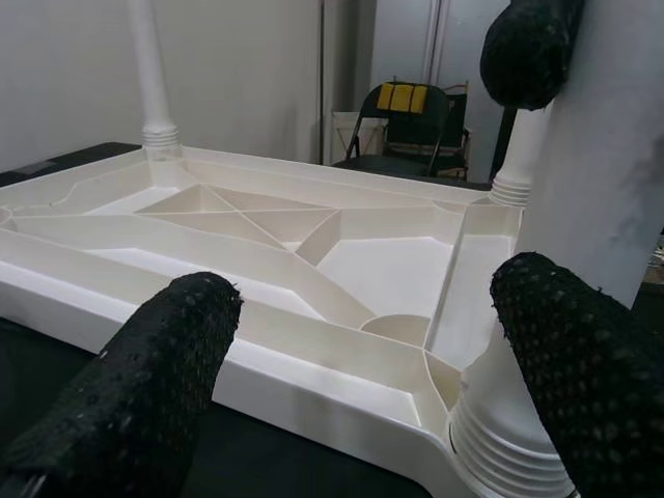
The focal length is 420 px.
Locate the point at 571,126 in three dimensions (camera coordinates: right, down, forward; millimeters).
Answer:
(64, -33, 111)

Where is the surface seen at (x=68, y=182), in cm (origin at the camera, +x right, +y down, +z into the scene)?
(-27.6, -7.1, 43.7)

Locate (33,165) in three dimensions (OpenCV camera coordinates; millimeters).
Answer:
(-427, -121, 596)

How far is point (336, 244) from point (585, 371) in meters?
0.341

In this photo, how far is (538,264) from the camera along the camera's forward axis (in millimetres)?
91

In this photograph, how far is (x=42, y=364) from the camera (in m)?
0.264

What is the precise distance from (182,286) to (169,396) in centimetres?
2.6

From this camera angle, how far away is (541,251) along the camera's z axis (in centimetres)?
12.8

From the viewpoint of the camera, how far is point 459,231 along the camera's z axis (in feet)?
1.345

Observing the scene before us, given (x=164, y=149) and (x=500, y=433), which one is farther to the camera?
(x=164, y=149)

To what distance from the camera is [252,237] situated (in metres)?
0.368

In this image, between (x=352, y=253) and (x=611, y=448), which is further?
(x=352, y=253)

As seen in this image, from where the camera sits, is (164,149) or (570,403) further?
(164,149)

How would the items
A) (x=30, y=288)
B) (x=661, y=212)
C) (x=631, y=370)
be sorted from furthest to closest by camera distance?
(x=30, y=288) > (x=661, y=212) > (x=631, y=370)

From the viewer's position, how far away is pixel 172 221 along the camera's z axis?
38.0 cm

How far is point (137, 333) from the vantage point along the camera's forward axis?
6.8 cm

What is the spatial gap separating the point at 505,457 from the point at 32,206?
0.443 meters

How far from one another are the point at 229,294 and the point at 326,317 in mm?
200

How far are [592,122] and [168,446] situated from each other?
11.9 centimetres

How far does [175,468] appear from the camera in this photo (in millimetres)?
65

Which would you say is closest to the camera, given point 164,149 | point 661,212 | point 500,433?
point 661,212

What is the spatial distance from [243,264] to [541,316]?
28.1 cm

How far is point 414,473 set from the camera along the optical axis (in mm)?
202
